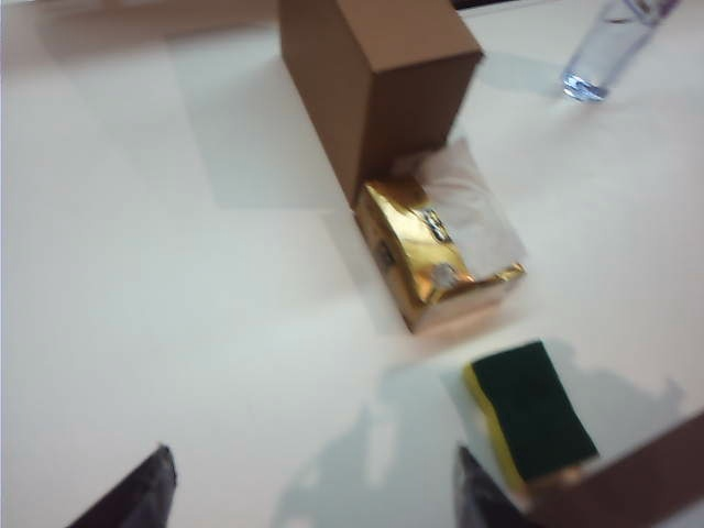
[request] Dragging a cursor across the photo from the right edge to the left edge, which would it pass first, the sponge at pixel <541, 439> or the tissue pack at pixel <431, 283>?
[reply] the sponge
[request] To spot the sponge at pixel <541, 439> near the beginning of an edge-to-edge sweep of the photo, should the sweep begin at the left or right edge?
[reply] right
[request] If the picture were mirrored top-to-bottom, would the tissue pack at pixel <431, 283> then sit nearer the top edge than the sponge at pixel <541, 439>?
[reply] no
